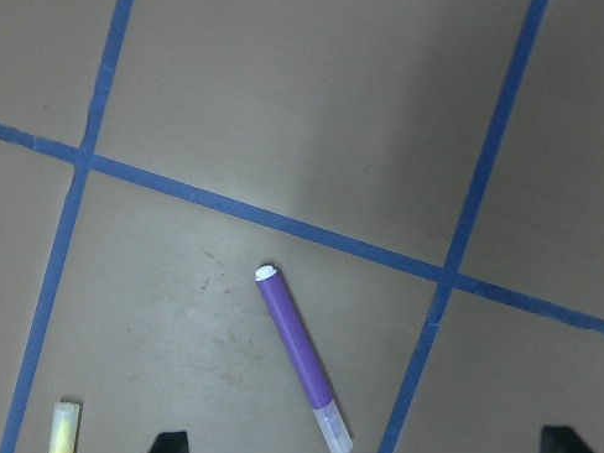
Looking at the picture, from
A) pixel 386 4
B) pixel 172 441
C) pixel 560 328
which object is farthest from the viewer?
pixel 560 328

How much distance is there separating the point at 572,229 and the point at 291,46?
21.1 centimetres

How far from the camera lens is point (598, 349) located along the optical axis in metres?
0.372

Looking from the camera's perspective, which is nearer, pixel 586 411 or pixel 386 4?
pixel 386 4

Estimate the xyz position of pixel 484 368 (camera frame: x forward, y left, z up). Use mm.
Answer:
(375, -121, -94)

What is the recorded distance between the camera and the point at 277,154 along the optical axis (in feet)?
1.184

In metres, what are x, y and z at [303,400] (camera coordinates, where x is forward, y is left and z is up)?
(0.380, -0.001, -0.116)

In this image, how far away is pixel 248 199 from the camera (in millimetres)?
365

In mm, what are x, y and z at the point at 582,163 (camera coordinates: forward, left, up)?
(357, -176, 39)

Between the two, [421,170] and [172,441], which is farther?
[421,170]

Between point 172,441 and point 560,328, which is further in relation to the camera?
point 560,328

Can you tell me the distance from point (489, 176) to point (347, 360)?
150mm

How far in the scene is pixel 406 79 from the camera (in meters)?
0.353

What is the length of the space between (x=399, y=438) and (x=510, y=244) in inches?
5.88

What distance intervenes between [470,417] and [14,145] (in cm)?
34.3

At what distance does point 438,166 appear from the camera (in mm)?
359

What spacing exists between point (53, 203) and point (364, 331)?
215mm

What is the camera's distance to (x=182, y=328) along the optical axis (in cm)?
37.6

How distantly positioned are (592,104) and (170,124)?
0.262m

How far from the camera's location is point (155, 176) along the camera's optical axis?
0.364 metres

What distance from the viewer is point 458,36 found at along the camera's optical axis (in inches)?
13.76

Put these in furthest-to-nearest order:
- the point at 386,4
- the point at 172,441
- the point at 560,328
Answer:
the point at 560,328, the point at 386,4, the point at 172,441

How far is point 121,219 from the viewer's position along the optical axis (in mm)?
368
